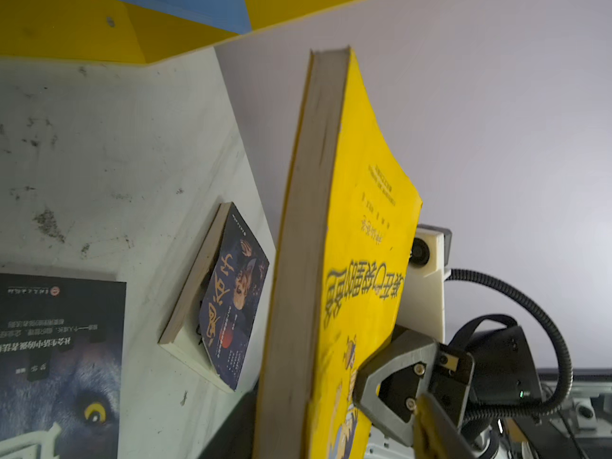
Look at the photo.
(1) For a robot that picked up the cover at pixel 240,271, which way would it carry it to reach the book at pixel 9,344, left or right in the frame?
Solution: Left.
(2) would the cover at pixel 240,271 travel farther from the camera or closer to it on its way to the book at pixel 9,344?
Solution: Closer.
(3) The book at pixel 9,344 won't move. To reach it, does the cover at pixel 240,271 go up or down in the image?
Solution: Down.
